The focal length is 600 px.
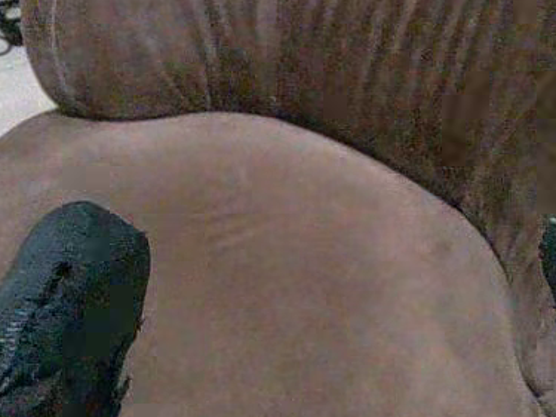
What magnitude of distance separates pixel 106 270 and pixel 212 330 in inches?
17.58

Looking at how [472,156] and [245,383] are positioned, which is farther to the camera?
[472,156]

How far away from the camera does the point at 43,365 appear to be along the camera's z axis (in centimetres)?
6.6

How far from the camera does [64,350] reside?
0.07 metres

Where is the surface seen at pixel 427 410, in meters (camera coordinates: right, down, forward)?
(0.122, 0.164, 0.492)

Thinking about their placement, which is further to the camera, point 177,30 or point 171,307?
point 177,30

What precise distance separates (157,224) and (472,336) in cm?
32.0

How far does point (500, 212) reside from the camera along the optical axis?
2.059 feet

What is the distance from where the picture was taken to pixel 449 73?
0.66 metres

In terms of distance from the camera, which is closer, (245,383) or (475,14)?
(245,383)

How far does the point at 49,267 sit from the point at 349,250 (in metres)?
0.54

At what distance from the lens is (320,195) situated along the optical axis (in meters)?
0.68

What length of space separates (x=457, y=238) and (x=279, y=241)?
20.5 cm

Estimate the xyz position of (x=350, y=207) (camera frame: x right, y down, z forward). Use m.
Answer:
(0.081, -0.002, 0.668)

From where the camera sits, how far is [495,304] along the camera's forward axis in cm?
58.9

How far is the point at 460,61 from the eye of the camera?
0.64 meters

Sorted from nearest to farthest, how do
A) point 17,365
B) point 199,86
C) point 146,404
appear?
point 17,365
point 146,404
point 199,86

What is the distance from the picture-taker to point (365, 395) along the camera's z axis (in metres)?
0.49

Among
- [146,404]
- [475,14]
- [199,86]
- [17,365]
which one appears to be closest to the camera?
[17,365]

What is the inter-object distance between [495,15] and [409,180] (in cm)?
21.6

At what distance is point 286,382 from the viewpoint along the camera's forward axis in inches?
19.27

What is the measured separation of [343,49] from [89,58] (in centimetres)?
30.9

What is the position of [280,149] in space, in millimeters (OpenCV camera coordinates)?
(4, -74, 748)
